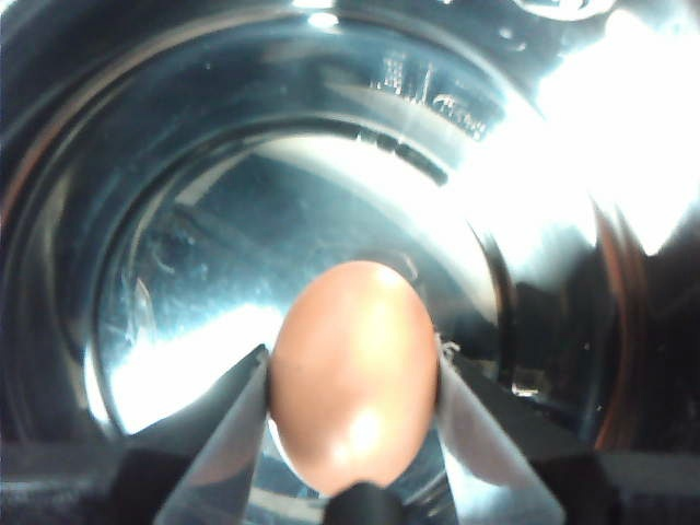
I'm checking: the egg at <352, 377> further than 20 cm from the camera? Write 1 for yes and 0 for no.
0
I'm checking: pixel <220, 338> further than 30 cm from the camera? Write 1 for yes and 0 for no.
0
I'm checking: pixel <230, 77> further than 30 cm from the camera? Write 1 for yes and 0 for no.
0
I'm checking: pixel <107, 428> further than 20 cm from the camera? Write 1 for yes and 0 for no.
0
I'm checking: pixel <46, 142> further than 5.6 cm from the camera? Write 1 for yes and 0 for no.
1
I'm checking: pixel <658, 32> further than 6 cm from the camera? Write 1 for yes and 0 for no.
1
